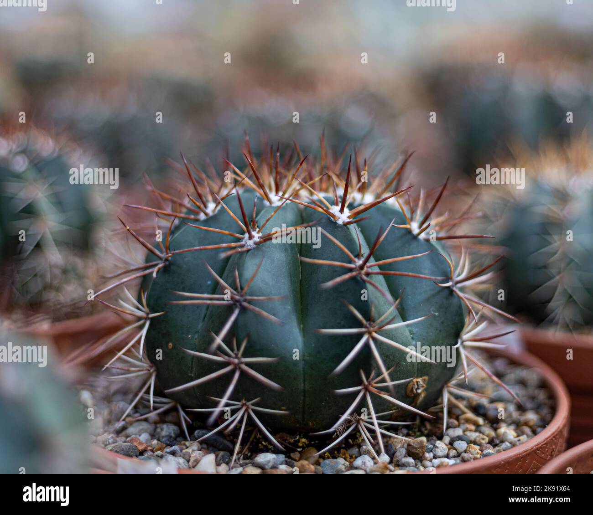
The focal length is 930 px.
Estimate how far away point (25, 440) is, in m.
0.18
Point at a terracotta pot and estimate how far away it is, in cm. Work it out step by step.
Pixel: (491, 463)
Endpoints: (96, 471), (566, 424)
Size in the image = √((566 - 96)² + (471 - 424)²) = 472 px
Physical size ≈ 16.1 cm
Distance from the camera = focal length · physical size / size in the image = 930 · 16.1 / 472 = 31.7 cm
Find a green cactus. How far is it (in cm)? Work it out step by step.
Pixel: (299, 296)
Endpoints: (95, 296), (498, 311)
Size in the image = √((498 - 95)² + (311 - 296)²) = 403 px
Physical size ≈ 13.4 cm
Distance from the camera = focal length · physical size / size in the image = 930 · 13.4 / 403 = 30.9 cm
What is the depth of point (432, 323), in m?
0.32
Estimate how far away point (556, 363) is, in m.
0.42
